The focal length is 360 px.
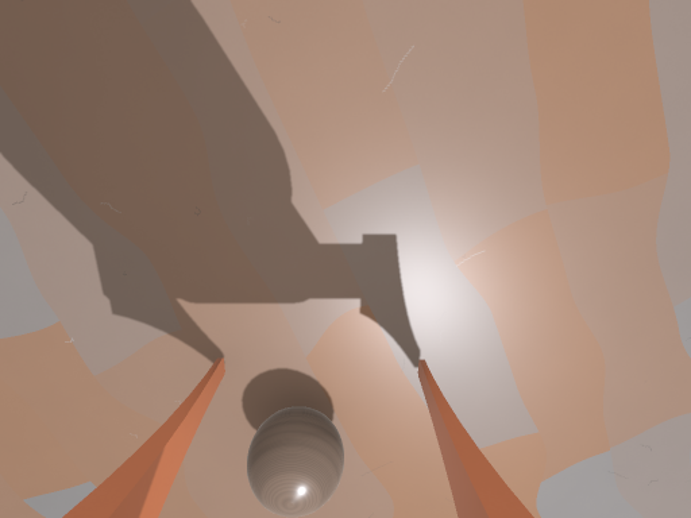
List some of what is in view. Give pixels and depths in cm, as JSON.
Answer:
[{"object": "ball", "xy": [294, 462], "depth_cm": 13.0}]

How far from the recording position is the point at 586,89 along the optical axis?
0.408 ft

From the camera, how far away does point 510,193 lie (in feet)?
0.44

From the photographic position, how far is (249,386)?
16.0cm

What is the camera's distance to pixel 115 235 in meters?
0.14

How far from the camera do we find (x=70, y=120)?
4.90 inches
